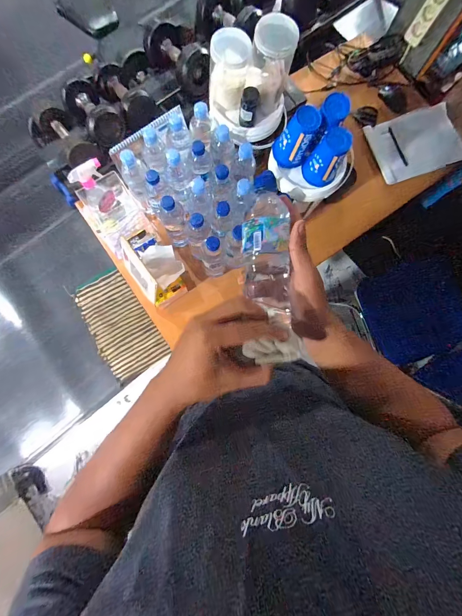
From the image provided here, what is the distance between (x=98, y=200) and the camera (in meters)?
0.796

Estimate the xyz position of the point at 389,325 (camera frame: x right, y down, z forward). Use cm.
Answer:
(71.4, 7.7, 125.2)

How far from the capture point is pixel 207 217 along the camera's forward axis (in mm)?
695

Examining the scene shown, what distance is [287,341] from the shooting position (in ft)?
0.981

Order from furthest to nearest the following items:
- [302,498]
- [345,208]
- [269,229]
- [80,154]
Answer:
[345,208] → [80,154] → [269,229] → [302,498]

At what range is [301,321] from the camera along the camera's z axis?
0.344m

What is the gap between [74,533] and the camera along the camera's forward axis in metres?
0.323

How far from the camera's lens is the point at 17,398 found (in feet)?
5.396

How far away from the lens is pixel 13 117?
1.968 metres

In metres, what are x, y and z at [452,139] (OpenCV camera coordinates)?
(0.805, -0.615, 0.990)

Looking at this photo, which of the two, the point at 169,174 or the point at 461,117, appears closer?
the point at 169,174

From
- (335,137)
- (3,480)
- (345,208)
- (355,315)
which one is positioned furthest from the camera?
(3,480)

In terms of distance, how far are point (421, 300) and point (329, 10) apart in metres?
1.184

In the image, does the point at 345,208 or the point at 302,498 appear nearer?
the point at 302,498

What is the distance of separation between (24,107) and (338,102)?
8.231ft

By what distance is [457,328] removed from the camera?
1108mm

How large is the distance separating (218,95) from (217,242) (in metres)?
0.393

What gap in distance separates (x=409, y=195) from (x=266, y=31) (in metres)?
0.706

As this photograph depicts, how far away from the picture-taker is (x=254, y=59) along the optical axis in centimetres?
60.9

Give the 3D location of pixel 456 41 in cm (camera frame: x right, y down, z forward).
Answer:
(78.6, -93.1, 93.6)

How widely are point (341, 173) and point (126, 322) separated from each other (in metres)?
1.385

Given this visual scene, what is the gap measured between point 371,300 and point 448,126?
0.715 meters

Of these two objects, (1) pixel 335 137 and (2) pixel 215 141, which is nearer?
(1) pixel 335 137
